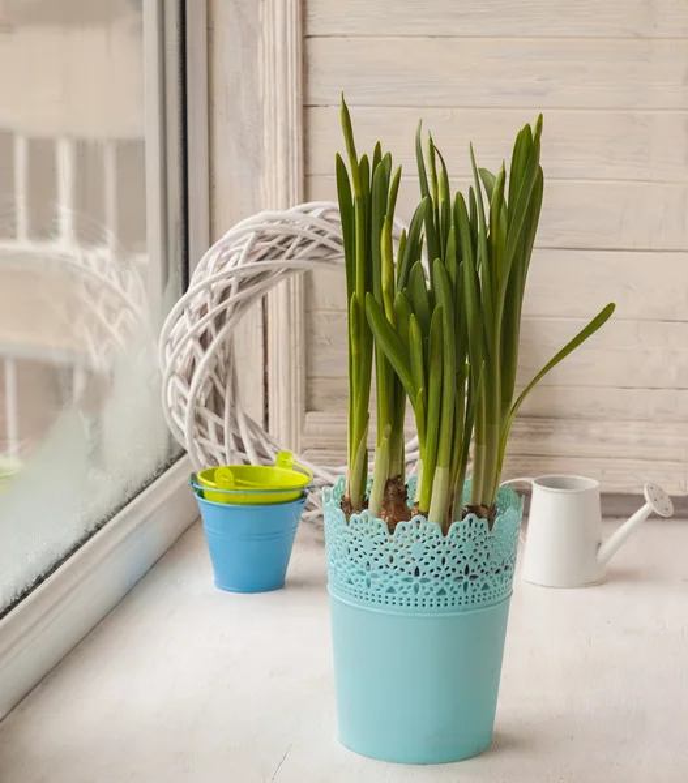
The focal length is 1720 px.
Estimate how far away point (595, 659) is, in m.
1.32
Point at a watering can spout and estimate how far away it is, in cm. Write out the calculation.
Position in the image: (636, 520)
Edge pixels: (597, 559), (665, 492)
Size in pixels = √((665 − 597)² + (559 − 492)²) = 95 px
Real size ≈ 8.2 cm
Depth = focal length × real size / size in pixels = 1720 × 8.2 / 95 = 148.5 cm
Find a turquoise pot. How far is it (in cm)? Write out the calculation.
Position in the image: (419, 630)
Edge pixels: (411, 761), (422, 518)
Size in pixels = √((422 − 411)² + (761 − 518)²) = 243 px
Real size ≈ 16.2 cm
Depth = focal length × real size / size in pixels = 1720 × 16.2 / 243 = 114.7 cm
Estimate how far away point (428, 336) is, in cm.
112.6
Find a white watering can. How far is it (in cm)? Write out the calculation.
Position in the image: (576, 530)
Edge pixels: (524, 557), (659, 488)
Size in pixels = √((659 − 524)² + (557 − 488)²) = 152 px
Real size ≈ 13.1 cm
Depth = focal length × real size / size in pixels = 1720 × 13.1 / 152 = 148.2 cm
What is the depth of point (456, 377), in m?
1.13
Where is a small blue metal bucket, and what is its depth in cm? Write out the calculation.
Position in the image: (250, 543)
Edge pixels: (209, 551), (295, 531)
Size in pixels = √((295 − 209)² + (551 − 531)²) = 88 px
Real size ≈ 7.5 cm
Depth = focal length × real size / size in pixels = 1720 × 7.5 / 88 = 146.6 cm
